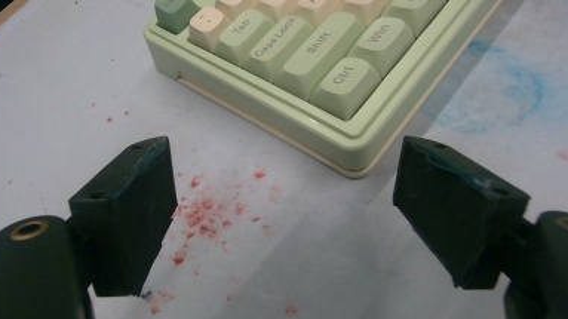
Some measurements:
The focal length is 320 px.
<question>Is the Ctrl key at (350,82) narrow enough to fit in the gripper, which opens to 5 centimetres?
A. No
B. Yes</question>
<answer>B. Yes</answer>
<question>i want the Ctrl key at (350,82) where the keyboard at (327,68) is. how far left/right, up/down and forward/back in camera terms?</question>
<answer>1 centimetre to the left / 1 centimetre up / 1 centimetre forward</answer>
